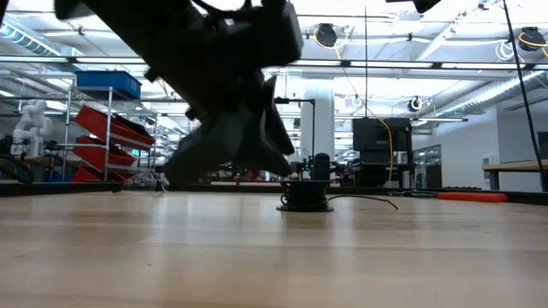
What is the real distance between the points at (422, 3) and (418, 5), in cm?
0.7
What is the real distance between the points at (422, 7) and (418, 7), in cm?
1.3
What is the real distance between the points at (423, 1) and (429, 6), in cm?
3.1
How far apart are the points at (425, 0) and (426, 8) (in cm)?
2.6
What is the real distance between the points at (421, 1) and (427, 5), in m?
0.030
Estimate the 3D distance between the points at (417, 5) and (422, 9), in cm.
1.4
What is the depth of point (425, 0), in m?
0.423
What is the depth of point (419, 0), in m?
0.423
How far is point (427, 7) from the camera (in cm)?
40.2
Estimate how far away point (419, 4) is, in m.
0.424
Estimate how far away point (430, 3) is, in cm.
39.7
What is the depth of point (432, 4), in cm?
39.9
